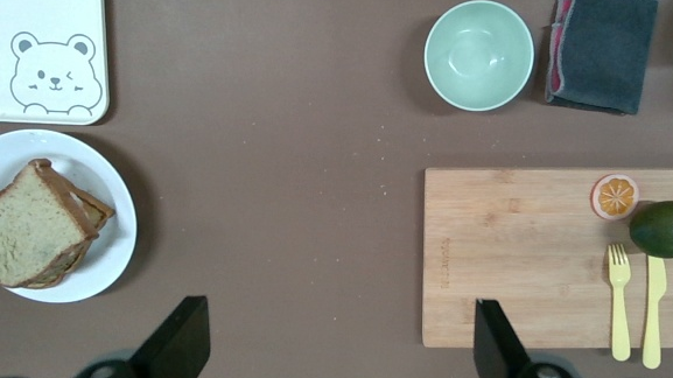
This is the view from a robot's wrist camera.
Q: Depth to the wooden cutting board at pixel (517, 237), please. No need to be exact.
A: Somewhere near 22 in.
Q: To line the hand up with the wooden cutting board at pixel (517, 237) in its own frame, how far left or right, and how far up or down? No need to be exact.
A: Move 8 in to the right and 4 in down.
